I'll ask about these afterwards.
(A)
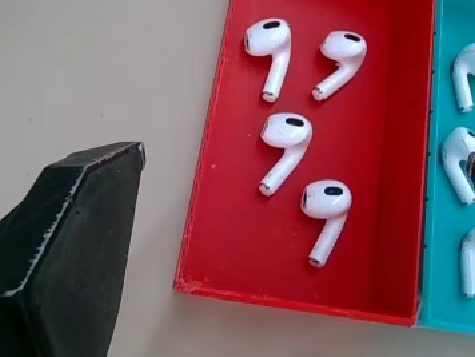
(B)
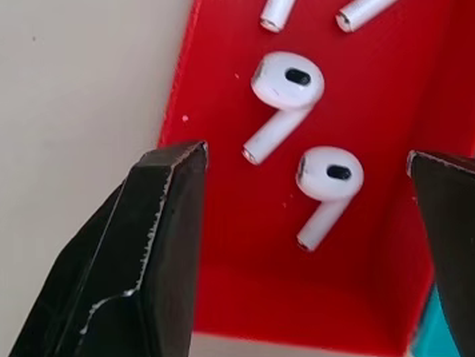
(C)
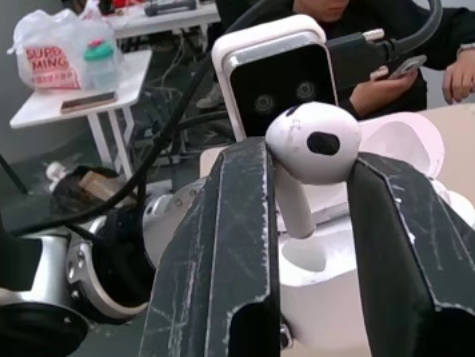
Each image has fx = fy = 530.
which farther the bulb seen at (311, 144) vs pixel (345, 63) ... pixel (345, 63)
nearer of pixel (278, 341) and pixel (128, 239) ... pixel (278, 341)
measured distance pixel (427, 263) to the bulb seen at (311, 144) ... 4 cm
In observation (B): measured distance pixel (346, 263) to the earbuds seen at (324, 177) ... 3 cm
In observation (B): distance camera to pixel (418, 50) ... 15 cm
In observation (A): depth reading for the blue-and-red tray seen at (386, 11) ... 22 cm
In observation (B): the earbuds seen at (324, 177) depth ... 14 cm
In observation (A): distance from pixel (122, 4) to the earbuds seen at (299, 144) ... 9 cm
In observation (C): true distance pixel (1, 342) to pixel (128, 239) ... 10 cm
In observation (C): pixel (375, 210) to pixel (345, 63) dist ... 14 cm
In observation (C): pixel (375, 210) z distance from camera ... 8 cm
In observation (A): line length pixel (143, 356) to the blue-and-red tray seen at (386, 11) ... 17 cm
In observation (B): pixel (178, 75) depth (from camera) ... 14 cm
